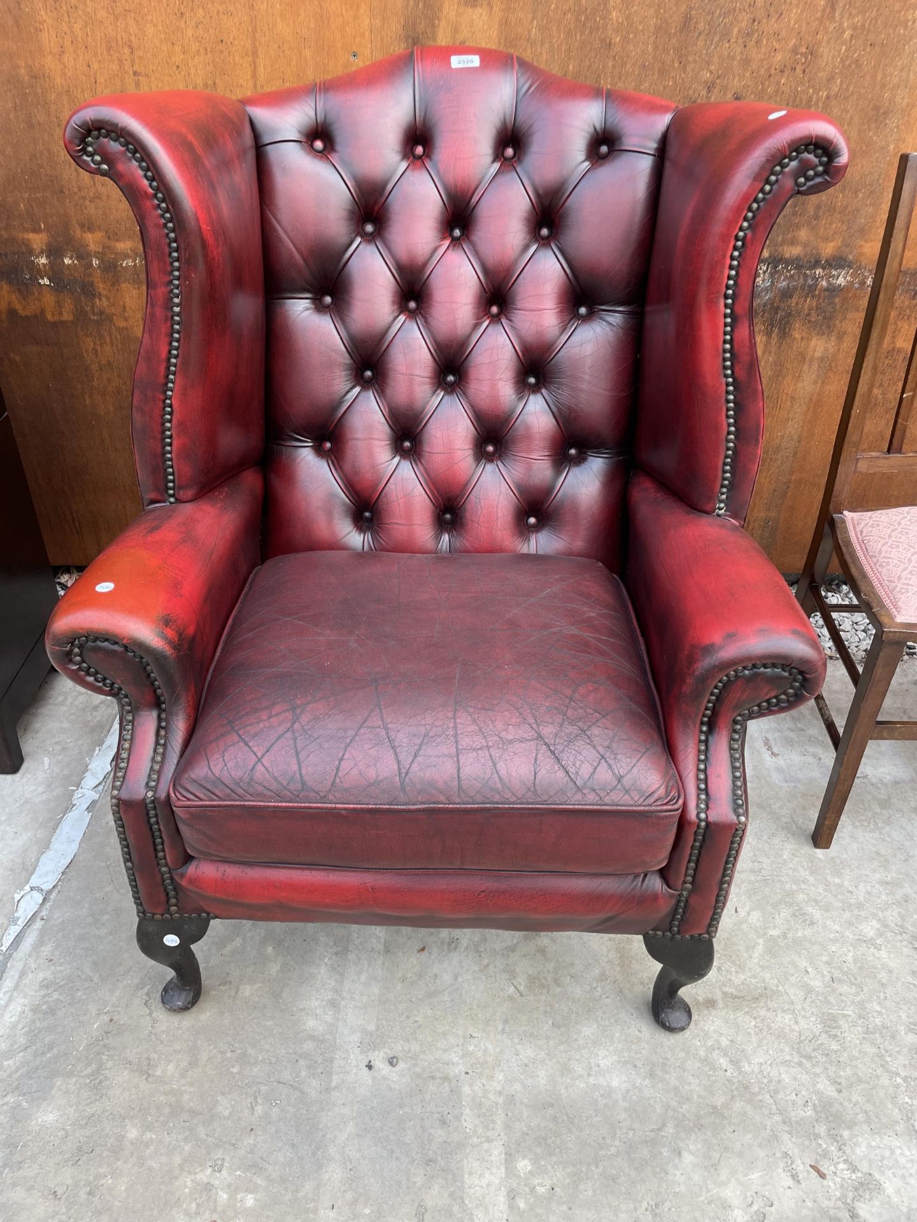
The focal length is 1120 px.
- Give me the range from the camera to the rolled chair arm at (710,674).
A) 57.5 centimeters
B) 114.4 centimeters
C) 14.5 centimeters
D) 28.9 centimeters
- B) 114.4 centimeters
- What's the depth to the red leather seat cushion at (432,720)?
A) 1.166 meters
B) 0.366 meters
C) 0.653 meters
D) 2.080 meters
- A) 1.166 meters
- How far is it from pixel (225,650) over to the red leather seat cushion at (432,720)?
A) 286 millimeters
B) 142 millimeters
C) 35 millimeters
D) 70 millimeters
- A) 286 millimeters
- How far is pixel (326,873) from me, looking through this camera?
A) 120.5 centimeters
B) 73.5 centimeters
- A) 120.5 centimeters
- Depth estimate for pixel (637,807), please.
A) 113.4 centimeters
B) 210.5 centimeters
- A) 113.4 centimeters
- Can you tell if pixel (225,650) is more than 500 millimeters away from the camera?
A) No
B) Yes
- B) Yes
